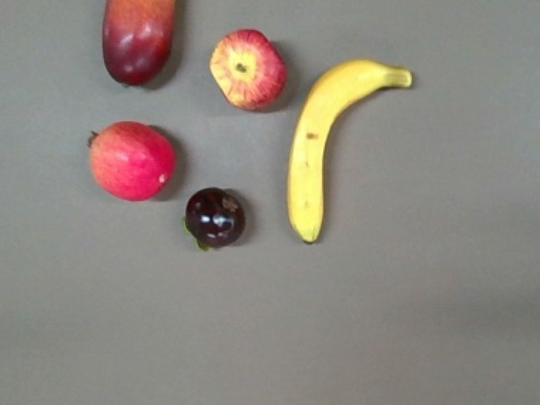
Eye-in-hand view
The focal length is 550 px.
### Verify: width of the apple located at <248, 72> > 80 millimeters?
no

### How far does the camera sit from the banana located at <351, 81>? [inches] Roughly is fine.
The banana located at <351, 81> sits about 20 inches away.

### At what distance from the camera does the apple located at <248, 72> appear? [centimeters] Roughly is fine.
Roughly 50 centimeters from the viewpoint.

